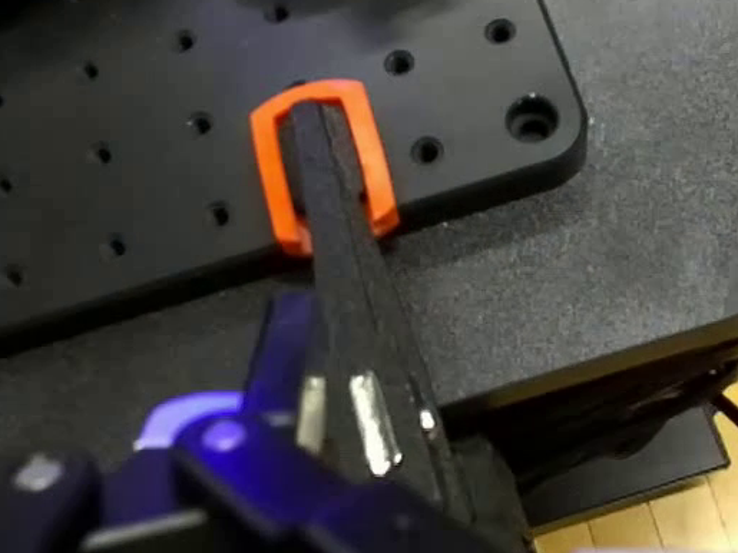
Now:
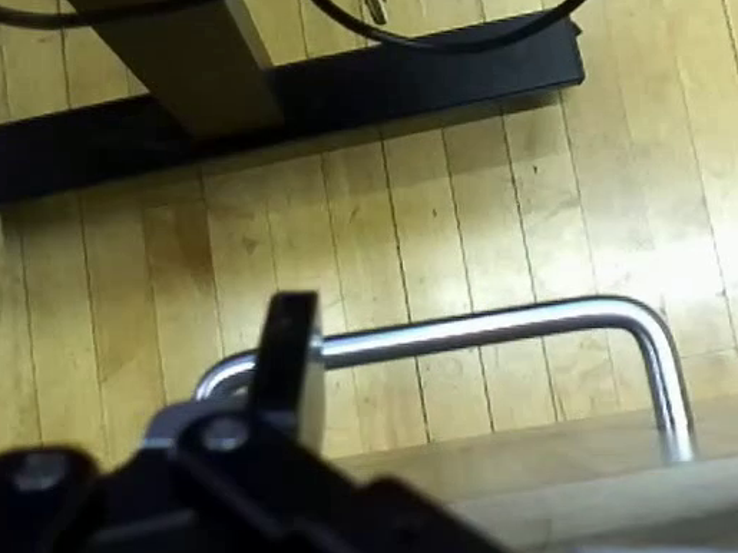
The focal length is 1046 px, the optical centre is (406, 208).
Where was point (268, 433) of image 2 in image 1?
on the gripper
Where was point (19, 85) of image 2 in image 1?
hidden
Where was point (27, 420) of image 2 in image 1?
out of view
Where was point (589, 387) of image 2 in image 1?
out of view
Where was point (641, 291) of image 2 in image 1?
out of view
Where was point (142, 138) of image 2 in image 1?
out of view
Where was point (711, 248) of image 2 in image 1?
out of view
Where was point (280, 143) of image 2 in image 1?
out of view
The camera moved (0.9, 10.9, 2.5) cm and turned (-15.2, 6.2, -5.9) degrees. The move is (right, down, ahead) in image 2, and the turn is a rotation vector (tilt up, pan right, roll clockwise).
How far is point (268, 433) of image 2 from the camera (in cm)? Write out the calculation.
In image 1: it moves with the camera, so can't triangulate
Depth ≈ 11.1 cm
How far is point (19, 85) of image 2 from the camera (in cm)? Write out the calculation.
In image 1: hidden, so can't triangulate
Depth ≈ 101.1 cm
